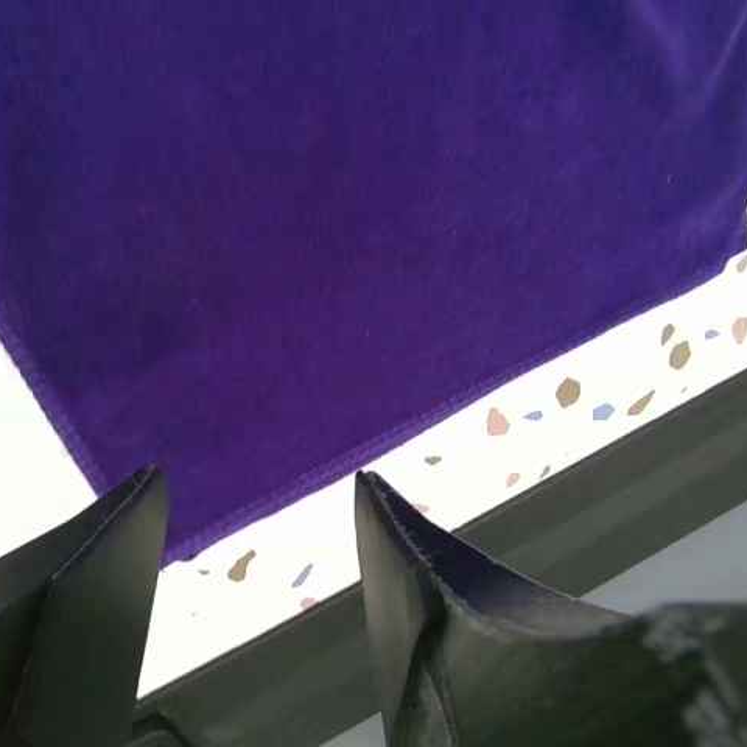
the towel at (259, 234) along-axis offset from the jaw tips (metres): 0.09
